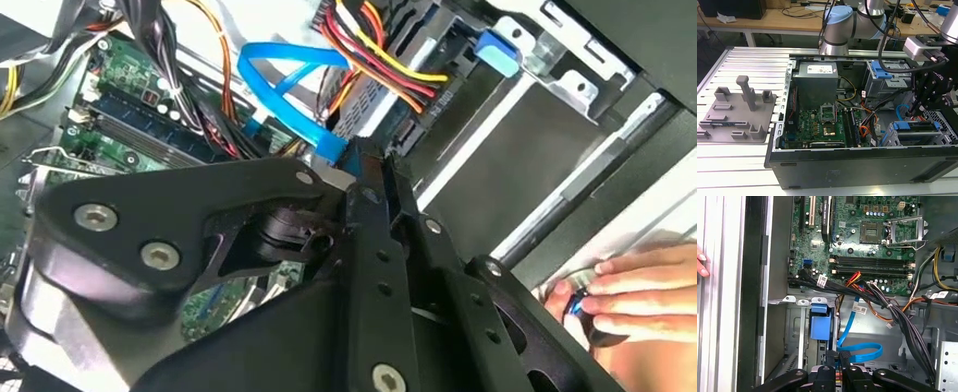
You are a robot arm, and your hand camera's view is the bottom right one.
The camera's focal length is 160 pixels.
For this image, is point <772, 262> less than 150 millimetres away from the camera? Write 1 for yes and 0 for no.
0

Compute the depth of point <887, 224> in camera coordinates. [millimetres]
Depth: 313 millimetres.

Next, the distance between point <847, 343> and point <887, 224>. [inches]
That's roughly 9.9 inches.

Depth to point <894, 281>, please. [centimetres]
Roughly 31.4 centimetres.

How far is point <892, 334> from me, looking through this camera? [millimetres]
I'd say 334 millimetres.

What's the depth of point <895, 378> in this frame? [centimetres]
The camera is 10.3 centimetres from point <895, 378>.

